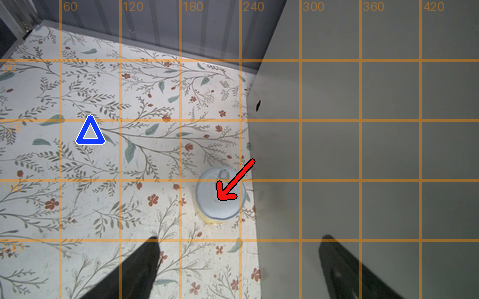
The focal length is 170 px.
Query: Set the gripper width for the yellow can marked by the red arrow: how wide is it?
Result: 7.4 centimeters
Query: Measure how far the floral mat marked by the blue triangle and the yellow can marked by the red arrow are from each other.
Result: 25.4 centimeters
